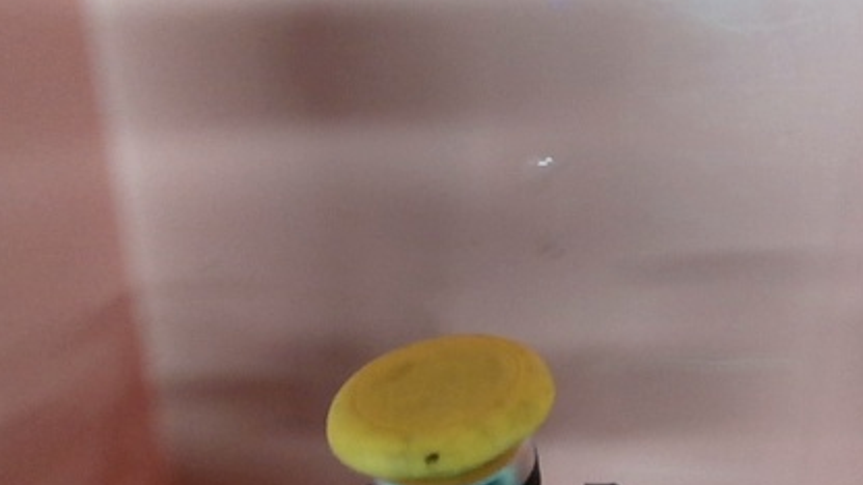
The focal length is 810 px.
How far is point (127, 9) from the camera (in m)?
0.197
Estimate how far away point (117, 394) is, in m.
0.218
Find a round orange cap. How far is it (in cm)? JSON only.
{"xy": [440, 411], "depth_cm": 13.1}
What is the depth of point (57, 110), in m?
0.190
